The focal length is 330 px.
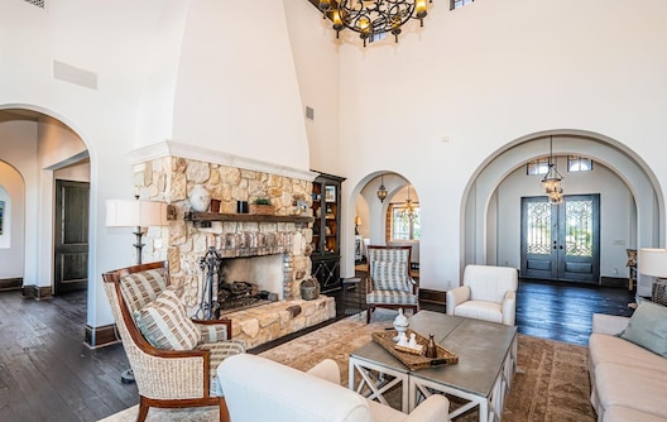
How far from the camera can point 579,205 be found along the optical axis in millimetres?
8606

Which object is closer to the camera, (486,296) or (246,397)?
(246,397)

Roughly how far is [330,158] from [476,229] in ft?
11.9

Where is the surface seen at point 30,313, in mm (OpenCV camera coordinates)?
(-4672, 1597, 5107)

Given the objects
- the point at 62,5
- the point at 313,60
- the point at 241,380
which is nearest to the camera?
the point at 241,380

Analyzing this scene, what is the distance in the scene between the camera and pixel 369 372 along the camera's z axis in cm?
292

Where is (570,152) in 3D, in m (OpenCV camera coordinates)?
(4.36, -1.07, 6.19)

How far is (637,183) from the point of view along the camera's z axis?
21.1 ft

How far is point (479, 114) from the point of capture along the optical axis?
18.7 ft

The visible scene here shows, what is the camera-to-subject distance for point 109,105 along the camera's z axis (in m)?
4.13

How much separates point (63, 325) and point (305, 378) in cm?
513

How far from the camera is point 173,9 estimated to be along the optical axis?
165 inches

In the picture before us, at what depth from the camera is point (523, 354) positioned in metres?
3.69

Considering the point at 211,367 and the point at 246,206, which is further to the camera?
the point at 246,206

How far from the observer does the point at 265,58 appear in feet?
16.1

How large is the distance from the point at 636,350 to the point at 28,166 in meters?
9.22

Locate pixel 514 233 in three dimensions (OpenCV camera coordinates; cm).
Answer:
(509, 64, 938)

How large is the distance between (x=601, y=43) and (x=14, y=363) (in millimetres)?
8165

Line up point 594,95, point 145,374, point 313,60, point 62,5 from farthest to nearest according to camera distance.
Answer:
point 313,60 > point 594,95 > point 62,5 > point 145,374

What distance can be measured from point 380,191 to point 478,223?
2.57 metres

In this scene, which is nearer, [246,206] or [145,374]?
[145,374]

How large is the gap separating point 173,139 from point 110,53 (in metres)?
1.52

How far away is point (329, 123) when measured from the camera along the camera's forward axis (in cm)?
710
